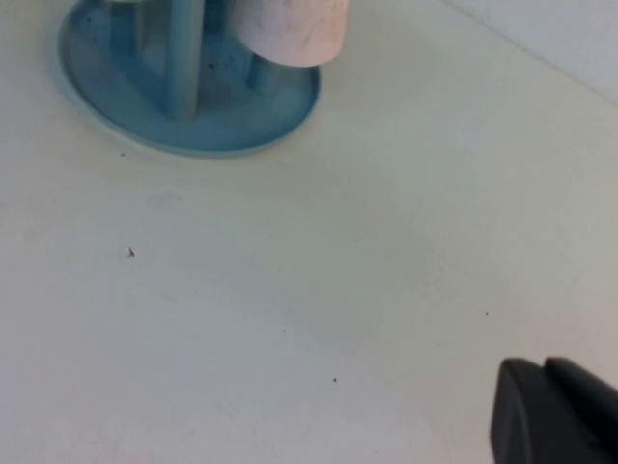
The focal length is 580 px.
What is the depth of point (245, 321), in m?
0.345
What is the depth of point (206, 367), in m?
0.325
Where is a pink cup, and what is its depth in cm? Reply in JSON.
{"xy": [295, 30], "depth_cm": 36.1}
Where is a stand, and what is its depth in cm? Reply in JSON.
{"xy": [281, 110], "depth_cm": 43.8}
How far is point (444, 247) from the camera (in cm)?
41.4
